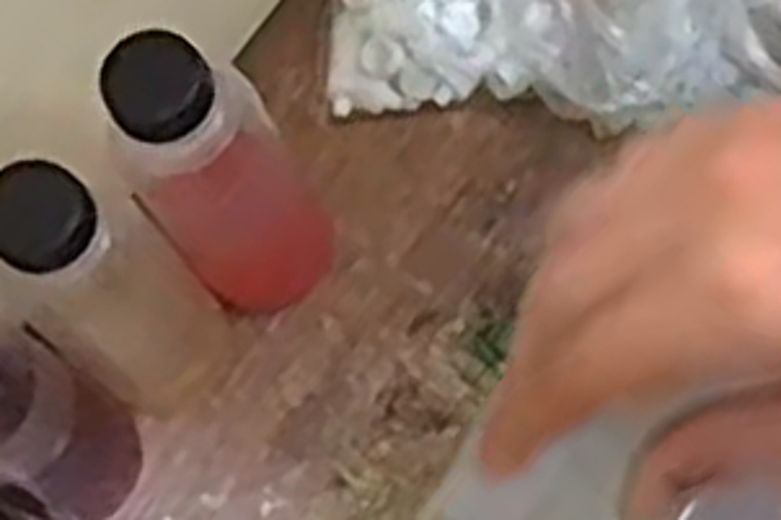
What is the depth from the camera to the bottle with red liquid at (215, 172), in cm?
67.7
